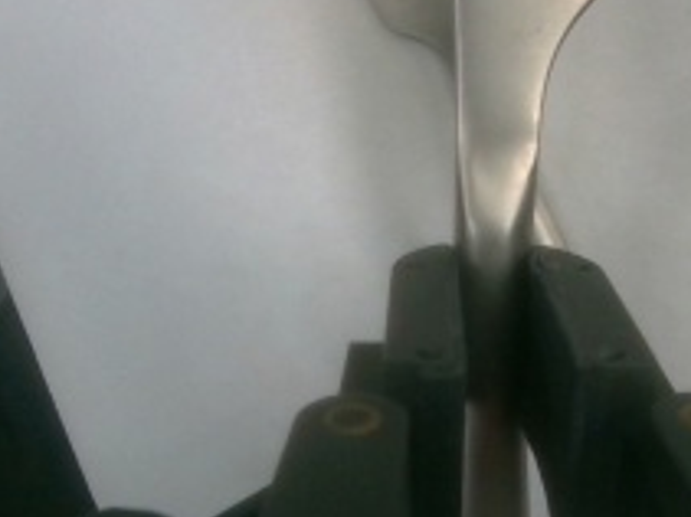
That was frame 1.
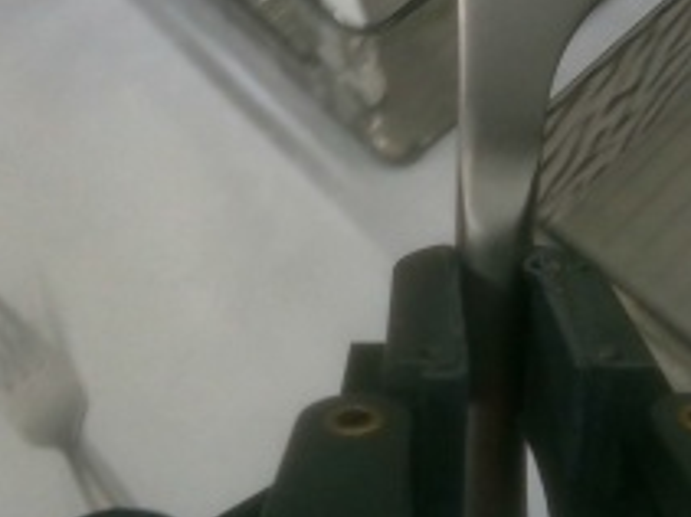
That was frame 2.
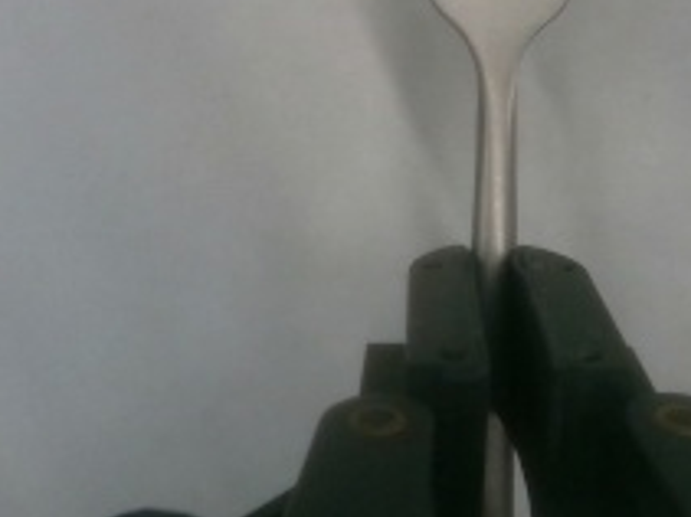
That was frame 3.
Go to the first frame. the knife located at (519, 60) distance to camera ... 92 mm
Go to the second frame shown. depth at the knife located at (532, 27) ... 86 mm
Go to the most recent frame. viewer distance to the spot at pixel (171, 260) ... 139 mm
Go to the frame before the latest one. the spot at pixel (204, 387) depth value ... 245 mm
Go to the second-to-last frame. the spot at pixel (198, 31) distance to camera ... 305 mm
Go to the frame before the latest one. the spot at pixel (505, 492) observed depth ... 92 mm
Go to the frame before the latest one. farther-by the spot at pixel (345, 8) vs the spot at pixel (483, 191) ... 188 mm
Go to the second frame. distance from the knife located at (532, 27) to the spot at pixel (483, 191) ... 22 mm
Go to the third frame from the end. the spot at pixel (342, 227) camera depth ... 150 mm
